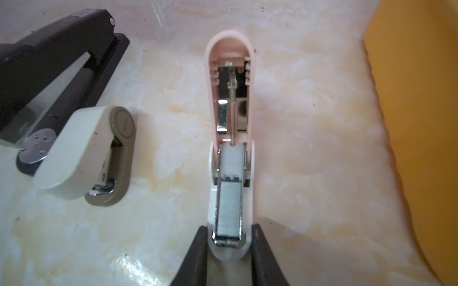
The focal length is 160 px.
Would the gripper have to move left or right to meet the black stapler at pixel (49,62)?
Left, as far as I can tell.
Would the gripper have to move left or right to meet the cream stapler at pixel (81,153)?
Left, as far as I can tell.
fingertips to the cream stapler at pixel (81,153), forward component along the tool axis only?
Close to 1.5 cm.
How far left or right should I steer the arm to line up with the metal channel at pixel (218,206)?
About 0.4 cm left, I think.
relative position of the white pusher block at pixel (231,161) wrt fingertips in gripper coords
That's 0.4 cm right, 3.6 cm up and 1.8 cm forward.
How big is the sideways gap from the hand to the thin spring rod at pixel (232,99), and which way?
Probably 0.4 cm right.
